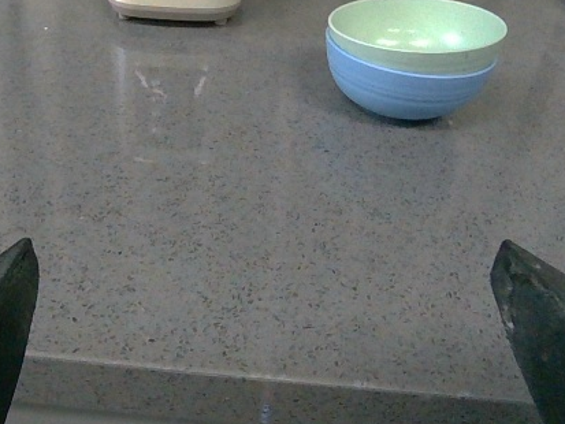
remaining fingertip advance to the bowl at (396, 95)?
A. 0.291 m
B. 0.171 m
C. 0.101 m
A
Does aligning the hand with the bowl at (396, 95) involve moving right?
A. No
B. Yes
B
